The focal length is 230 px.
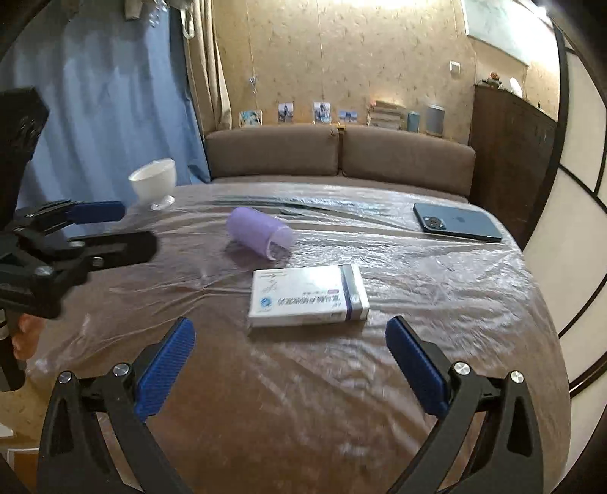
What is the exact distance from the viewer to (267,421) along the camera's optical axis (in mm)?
126

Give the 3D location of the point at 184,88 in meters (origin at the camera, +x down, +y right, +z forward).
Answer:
(-1.117, -0.735, 1.140)

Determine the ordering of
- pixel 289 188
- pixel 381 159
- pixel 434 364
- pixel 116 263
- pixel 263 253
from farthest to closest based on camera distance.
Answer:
pixel 381 159 → pixel 289 188 → pixel 263 253 → pixel 116 263 → pixel 434 364

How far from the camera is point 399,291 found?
0.658ft

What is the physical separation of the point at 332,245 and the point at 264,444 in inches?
8.02

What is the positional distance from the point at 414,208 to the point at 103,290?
17.20 inches

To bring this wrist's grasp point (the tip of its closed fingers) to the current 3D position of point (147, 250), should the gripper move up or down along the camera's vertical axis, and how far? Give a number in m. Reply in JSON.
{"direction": "up", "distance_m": 0.039}

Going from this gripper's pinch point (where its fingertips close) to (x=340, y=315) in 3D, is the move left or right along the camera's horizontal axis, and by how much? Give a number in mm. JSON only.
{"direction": "right", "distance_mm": 35}

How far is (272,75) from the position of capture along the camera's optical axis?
132.8cm

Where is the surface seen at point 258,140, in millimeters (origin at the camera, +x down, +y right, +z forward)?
(-765, -235, 1414)

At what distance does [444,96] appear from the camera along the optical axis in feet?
3.765

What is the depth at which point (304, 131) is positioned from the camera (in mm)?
1343

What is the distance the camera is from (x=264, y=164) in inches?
59.27

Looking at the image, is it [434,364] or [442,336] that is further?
[442,336]

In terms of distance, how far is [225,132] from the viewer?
143.6cm

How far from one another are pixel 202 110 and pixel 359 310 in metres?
1.722

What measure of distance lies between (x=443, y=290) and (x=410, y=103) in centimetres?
172.8

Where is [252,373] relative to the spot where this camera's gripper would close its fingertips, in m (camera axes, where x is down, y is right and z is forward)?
(0.050, -0.031, 0.025)

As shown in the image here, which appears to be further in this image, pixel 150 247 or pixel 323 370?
pixel 323 370

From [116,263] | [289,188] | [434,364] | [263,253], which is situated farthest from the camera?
[289,188]

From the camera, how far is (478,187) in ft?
3.969

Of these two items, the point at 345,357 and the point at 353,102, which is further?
the point at 353,102

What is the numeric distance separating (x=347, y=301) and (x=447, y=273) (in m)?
0.127

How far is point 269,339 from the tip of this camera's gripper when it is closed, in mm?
58

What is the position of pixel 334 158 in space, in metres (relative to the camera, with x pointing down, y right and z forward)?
(-0.632, 0.262, 1.411)

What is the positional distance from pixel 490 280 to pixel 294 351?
0.229 m

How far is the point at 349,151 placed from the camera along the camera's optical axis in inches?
53.66
